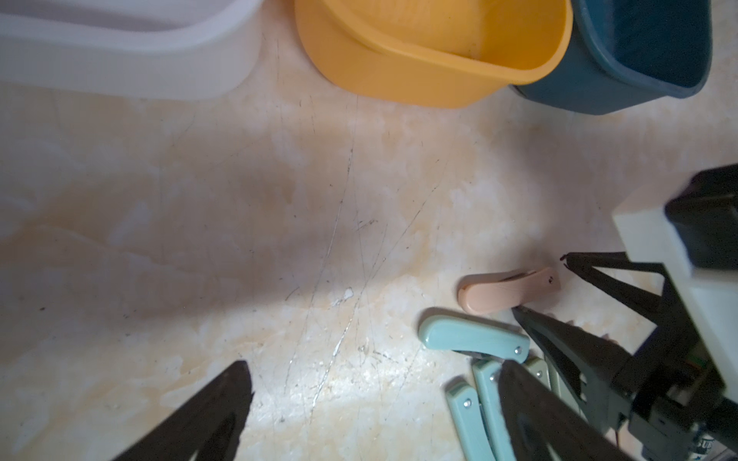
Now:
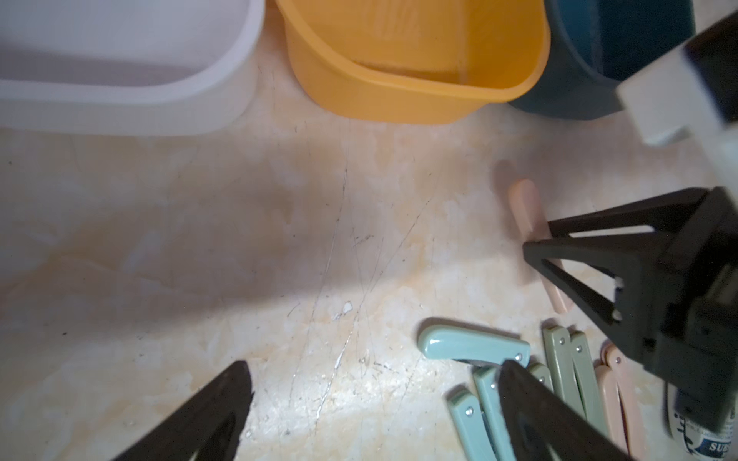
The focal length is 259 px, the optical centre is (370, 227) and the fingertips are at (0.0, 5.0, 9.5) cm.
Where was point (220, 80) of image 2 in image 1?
[221, 29]
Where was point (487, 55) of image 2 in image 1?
[505, 35]
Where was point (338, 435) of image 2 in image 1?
[334, 423]
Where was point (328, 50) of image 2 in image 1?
[342, 7]
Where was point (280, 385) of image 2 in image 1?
[276, 371]
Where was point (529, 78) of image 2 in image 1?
[551, 59]
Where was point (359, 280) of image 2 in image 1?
[362, 266]
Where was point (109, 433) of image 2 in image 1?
[91, 416]
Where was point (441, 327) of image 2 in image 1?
[443, 317]
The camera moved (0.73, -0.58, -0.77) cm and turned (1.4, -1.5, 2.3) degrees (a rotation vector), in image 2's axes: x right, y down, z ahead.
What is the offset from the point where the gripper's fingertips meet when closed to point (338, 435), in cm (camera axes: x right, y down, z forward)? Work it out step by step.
Match in image 1: (334, 423)
Lens distortion: small
Without the rotation = (334, 423) rotated by (-1.4, 1.5, -2.3) degrees = (348, 434)
Shift in x = 348 − 338 = 10 px
Pixels from centre = 348 − 370 = -22 px
Depth = (focal length × move right − pixels from centre × move ahead) / shift = (259 × 0.73 − (-22) × (-0.77)) / 10 = (189.07 − 16.94) / 10 = 172.13 / 10 = 17.2 cm
Right of the camera ≈ -2.2 cm
Down from the camera ≈ 12.9 cm
Offset = (right, down, depth) − fingertips = (-2.2, 12.9, 17.2) − (0.0, 5.0, 9.5) = (-2.2, 7.9, 7.7) cm
Is that point where the fingertips would close? no
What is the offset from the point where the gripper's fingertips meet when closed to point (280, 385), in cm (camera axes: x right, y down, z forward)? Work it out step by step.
Match in image 1: (276, 371)
Lens distortion: small
Without the rotation = (276, 371) rotated by (-1.4, 1.5, -2.3) degrees = (288, 382)
Shift in x = 288 − 280 = 8 px, too small to triangulate
Depth ≈ 16.1 cm
Right of the camera ≈ -5.6 cm
Down from the camera ≈ 9.2 cm
Offset = (right, down, depth) − fingertips = (-5.6, 9.2, 16.1) − (0.0, 5.0, 9.5) = (-5.6, 4.2, 6.6) cm
Is that point where the fingertips would close? no
